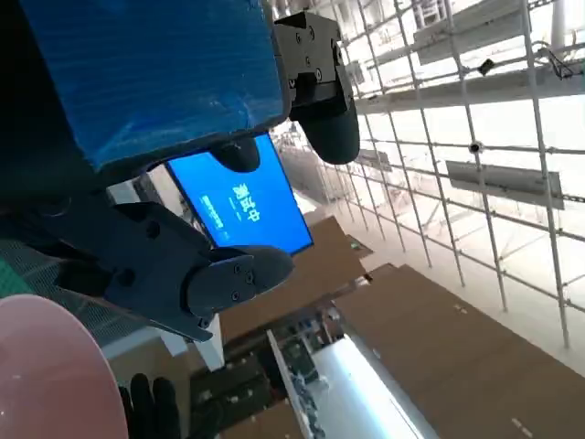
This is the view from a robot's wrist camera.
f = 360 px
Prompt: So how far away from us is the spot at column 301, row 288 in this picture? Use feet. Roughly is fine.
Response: 12

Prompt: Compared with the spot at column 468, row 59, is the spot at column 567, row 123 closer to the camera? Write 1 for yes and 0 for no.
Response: 1

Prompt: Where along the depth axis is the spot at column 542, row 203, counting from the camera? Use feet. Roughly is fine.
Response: 9

